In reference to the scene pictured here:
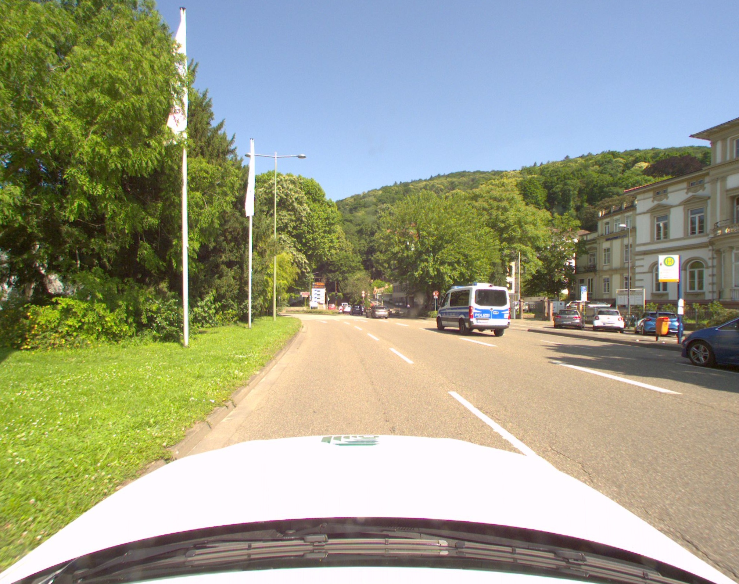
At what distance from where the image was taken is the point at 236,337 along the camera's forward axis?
13361mm

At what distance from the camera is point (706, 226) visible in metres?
29.8

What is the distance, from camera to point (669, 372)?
26.8 ft

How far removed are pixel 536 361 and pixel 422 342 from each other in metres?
4.85

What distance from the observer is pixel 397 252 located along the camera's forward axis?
44.9 metres

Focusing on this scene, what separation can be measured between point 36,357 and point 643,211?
140ft

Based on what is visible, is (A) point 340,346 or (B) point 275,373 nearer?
(B) point 275,373

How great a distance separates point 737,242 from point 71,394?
118ft

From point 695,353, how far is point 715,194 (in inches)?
1067

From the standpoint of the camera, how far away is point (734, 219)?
2807 cm

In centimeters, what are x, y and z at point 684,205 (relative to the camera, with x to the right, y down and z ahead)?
(2561, -691, 3133)

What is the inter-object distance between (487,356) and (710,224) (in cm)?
3089

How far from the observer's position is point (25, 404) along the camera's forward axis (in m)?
4.30

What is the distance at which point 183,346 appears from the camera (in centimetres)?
1045

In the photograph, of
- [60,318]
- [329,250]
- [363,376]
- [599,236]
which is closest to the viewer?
[363,376]

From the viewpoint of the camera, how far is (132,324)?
10.3 metres

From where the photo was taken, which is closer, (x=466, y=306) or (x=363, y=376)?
(x=363, y=376)

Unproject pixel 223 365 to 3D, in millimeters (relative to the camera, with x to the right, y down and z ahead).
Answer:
(-3146, 1564, 7401)

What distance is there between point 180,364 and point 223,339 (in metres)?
5.23

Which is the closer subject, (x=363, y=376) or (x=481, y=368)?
(x=363, y=376)

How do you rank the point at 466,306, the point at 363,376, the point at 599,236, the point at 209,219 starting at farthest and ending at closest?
the point at 599,236
the point at 466,306
the point at 209,219
the point at 363,376

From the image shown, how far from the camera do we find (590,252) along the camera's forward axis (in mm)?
57468

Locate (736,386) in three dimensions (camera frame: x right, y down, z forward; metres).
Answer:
(6.60, 1.68, 6.89)
